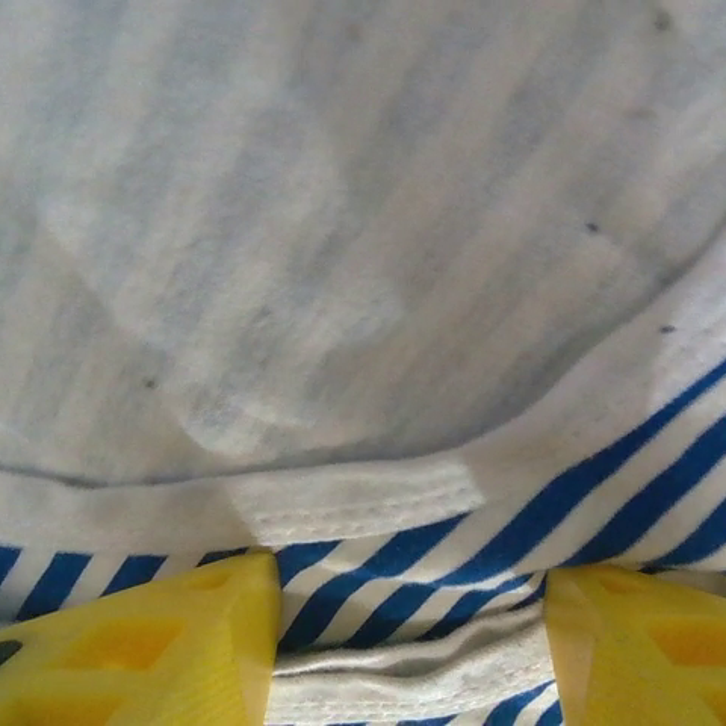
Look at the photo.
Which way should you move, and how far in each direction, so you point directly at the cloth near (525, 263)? Right by 12 mm, up by 54 mm
